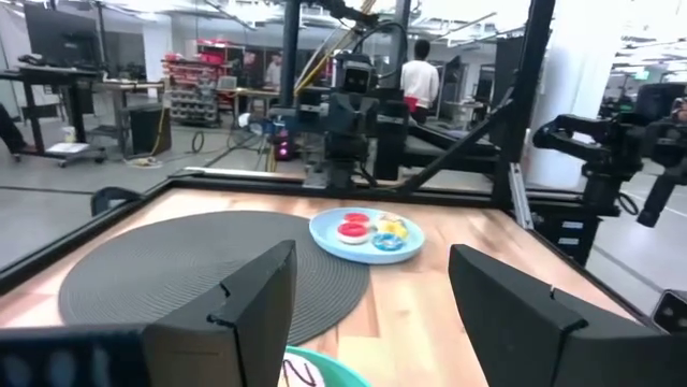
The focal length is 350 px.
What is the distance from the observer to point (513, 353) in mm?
75

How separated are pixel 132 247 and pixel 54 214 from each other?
2233 millimetres

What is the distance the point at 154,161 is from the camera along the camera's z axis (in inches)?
118.91

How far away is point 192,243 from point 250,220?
0.111 m

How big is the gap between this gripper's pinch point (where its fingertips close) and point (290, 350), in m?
0.212

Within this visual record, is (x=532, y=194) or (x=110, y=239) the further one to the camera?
(x=532, y=194)

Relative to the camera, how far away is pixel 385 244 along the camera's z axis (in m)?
0.500

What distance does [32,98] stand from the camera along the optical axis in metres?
2.914

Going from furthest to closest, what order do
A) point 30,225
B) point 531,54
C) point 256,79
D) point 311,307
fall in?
1. point 256,79
2. point 30,225
3. point 531,54
4. point 311,307

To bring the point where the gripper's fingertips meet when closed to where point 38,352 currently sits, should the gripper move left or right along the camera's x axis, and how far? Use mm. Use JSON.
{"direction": "left", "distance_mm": 41}

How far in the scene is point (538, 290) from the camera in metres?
0.075

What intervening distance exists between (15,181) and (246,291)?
133.27 inches

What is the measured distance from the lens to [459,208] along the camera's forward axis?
2.430 ft

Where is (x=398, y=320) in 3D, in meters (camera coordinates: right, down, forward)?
(0.055, 0.131, 0.370)

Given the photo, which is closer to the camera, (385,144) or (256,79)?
(385,144)

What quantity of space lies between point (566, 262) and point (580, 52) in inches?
95.58

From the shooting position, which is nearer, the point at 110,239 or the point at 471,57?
the point at 110,239

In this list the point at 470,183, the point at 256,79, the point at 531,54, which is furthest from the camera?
the point at 256,79

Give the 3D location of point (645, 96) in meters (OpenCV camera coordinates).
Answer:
(0.537, -0.183, 0.618)

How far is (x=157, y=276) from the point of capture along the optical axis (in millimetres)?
396

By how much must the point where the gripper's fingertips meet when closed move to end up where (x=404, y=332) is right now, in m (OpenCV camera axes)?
(0.049, 0.118, 0.245)

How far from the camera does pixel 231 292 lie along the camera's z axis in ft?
0.230

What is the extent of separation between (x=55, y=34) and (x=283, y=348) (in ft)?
13.283

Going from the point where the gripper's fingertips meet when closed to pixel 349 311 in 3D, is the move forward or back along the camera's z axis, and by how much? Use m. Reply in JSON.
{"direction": "forward", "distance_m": 0.266}

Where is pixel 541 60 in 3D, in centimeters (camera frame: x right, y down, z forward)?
(37.6, -26.5, 66.5)

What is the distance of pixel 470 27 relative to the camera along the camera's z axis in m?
3.705

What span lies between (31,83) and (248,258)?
11.874 feet
